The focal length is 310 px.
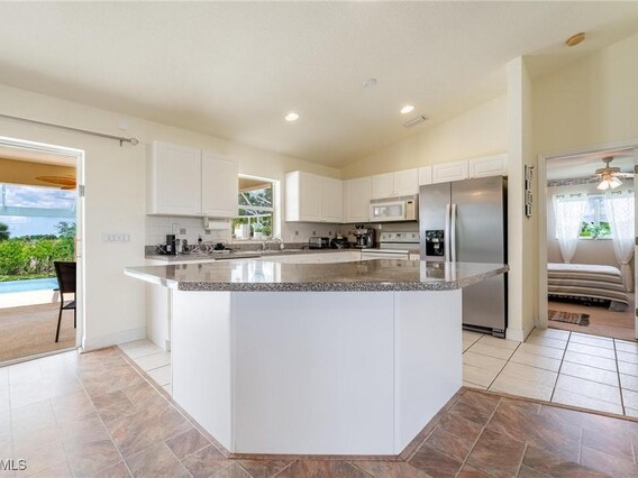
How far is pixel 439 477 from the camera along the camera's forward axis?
4.62 ft

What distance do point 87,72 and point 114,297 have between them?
6.89 ft

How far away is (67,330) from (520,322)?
5119mm

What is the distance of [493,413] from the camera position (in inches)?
75.6

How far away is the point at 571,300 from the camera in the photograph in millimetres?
5169

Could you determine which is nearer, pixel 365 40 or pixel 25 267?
pixel 365 40

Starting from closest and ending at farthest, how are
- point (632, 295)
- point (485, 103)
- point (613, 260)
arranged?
point (485, 103)
point (632, 295)
point (613, 260)

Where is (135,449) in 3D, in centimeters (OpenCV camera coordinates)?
(-97, 110, 157)

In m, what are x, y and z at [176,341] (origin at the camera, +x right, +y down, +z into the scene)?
(-0.89, 0.64, 1.88)

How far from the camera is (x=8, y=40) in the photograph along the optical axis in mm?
2057

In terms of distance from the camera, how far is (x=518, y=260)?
3285 mm

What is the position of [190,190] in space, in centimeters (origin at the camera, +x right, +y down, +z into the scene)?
(-147, -56, 342)

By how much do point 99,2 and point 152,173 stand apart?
5.14 feet

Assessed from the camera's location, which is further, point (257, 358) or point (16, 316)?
point (16, 316)

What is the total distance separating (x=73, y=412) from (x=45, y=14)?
2594mm

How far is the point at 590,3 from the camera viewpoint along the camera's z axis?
2.64m

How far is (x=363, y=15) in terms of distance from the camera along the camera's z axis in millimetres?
2431

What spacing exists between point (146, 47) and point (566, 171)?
23.9 feet

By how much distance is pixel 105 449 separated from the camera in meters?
1.56

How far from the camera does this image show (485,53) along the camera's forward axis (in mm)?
3106

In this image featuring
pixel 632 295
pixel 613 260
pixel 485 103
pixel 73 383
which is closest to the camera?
pixel 73 383

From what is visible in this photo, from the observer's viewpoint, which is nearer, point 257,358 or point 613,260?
point 257,358

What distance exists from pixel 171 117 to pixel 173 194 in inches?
34.3
